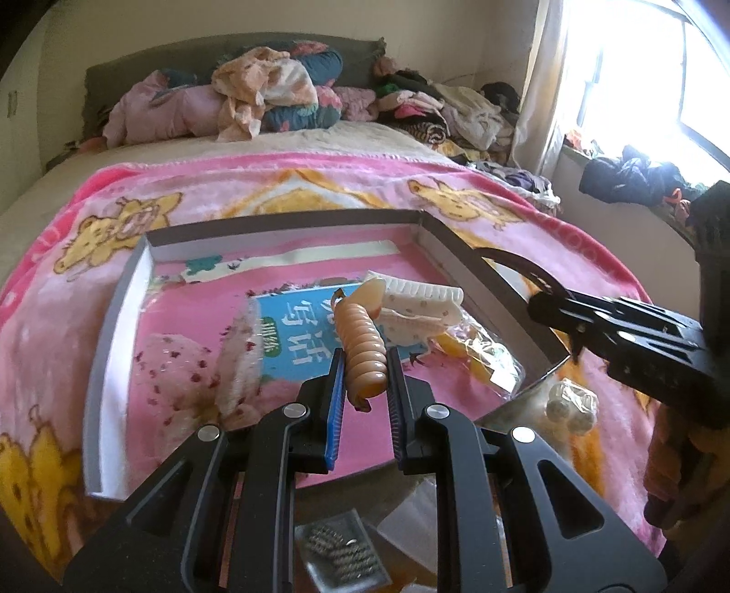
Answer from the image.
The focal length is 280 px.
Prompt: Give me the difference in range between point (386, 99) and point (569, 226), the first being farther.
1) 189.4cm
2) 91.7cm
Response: 2

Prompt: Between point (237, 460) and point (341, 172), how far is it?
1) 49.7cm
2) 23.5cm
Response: 1

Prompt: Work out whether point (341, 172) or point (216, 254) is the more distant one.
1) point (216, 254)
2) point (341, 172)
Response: 2

